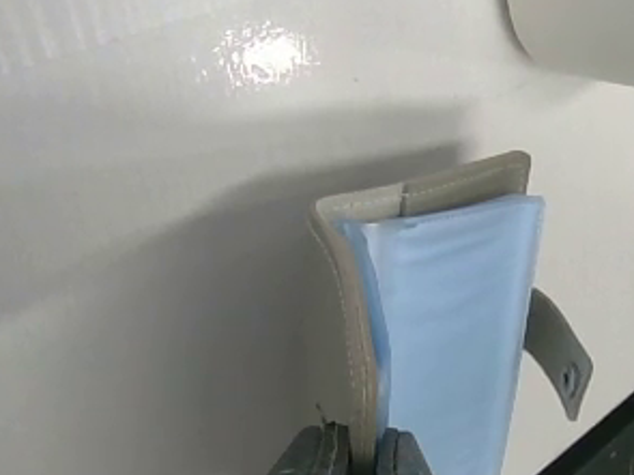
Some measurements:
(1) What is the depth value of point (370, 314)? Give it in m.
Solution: It's 0.141 m away.
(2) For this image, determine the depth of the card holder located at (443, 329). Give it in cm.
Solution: It's 21.1 cm away.
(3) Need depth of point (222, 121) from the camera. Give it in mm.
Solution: Looks like 207 mm.
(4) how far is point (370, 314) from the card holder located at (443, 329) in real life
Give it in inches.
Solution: Estimated: 2.9 in.
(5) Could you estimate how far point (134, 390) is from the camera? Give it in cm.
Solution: The depth is 20.9 cm.
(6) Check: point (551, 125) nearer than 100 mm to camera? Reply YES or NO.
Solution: NO
